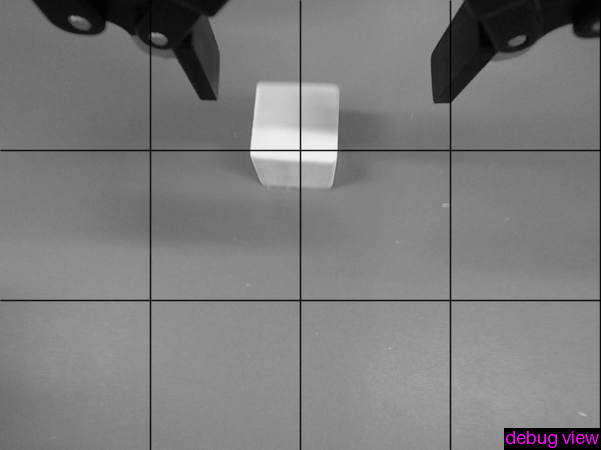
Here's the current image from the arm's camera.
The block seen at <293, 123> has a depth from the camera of 207 millimetres.
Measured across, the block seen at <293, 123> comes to 50 millimetres.
